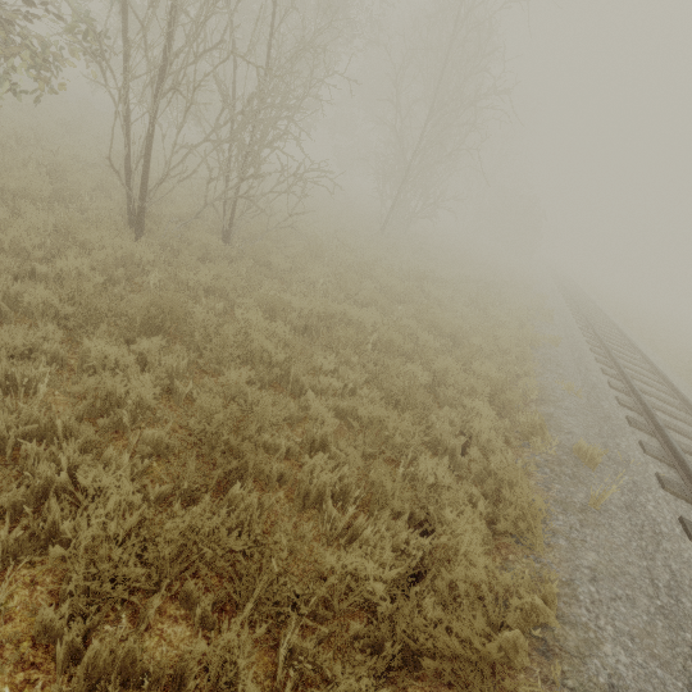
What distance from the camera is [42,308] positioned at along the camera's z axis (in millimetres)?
4845

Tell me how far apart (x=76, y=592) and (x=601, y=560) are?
433 centimetres

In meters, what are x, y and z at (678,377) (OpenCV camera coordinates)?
(11.59, 1.07, 13.63)

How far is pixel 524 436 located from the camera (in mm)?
5874

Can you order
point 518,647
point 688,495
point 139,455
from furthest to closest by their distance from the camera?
point 688,495 > point 139,455 > point 518,647

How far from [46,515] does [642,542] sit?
5.42m

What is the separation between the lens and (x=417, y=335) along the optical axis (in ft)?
27.0

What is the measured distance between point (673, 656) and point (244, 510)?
3.57m

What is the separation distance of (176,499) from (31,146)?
11.3 metres

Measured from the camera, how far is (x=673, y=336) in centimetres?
2642

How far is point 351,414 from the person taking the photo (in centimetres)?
549

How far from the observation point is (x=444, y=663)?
2.64 meters

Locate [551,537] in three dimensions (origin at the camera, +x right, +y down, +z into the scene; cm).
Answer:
(207, 191, 407)

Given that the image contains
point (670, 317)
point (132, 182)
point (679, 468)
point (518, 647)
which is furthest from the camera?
point (670, 317)

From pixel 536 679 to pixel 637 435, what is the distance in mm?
5437

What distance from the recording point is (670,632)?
3368mm

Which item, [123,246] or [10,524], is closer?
[10,524]

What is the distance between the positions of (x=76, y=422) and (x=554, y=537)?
4.49 meters

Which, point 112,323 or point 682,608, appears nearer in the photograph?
point 682,608

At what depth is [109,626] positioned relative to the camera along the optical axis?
8.85 ft

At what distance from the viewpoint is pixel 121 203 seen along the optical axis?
29.5 feet

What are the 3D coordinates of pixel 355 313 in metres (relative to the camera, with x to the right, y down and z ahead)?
(0.20, -0.62, 7.59)

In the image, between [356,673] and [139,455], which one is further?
[139,455]
